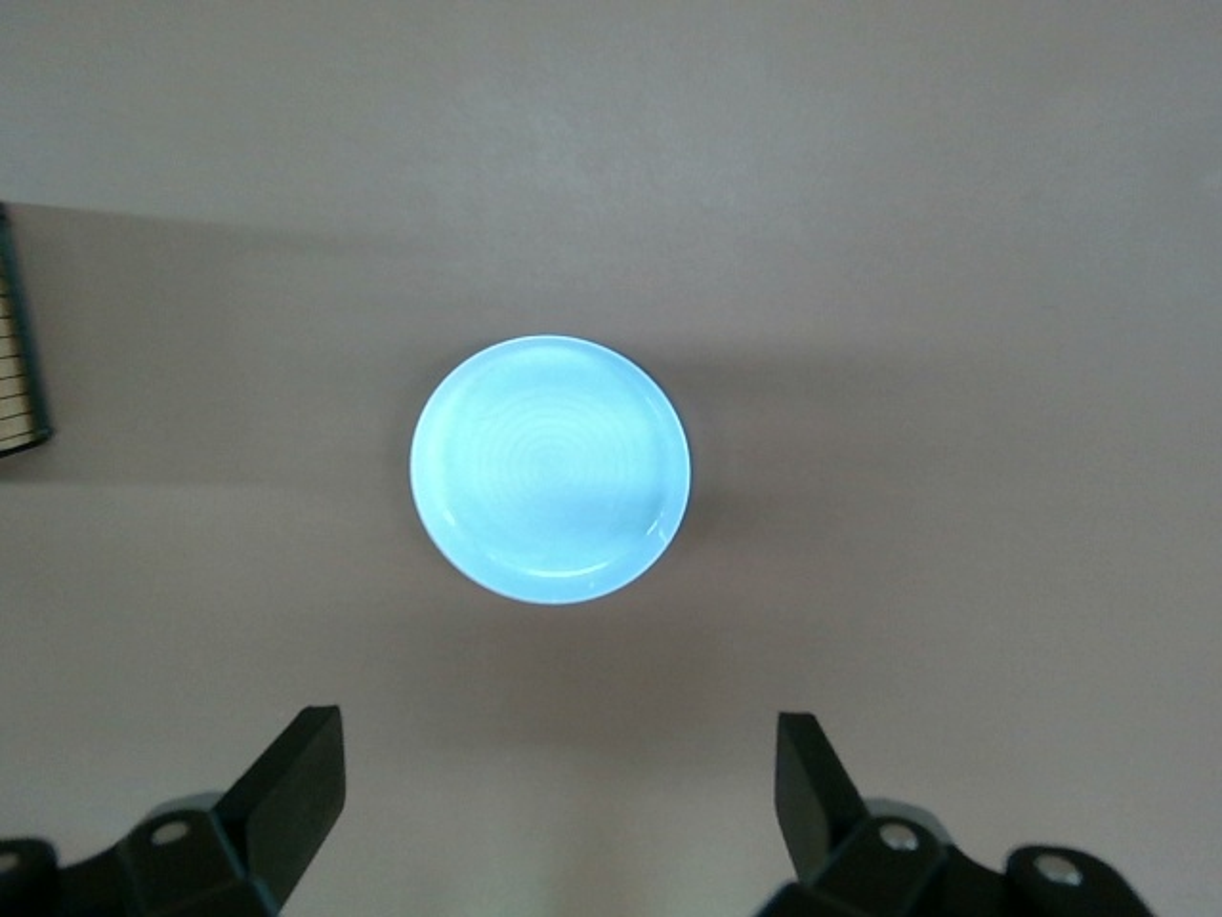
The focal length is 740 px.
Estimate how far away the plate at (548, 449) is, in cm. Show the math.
Physical size ~ 19.0 cm
Edge pixels: (409, 469), (690, 469)
Apparent size = 690 - 409 = 281 px
Depth = focal length * physical size / apparent size = 740 * 19.0 / 281 = 50.0 cm
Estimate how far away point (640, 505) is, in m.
0.515
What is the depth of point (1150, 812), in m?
0.578
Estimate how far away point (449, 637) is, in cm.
54.8
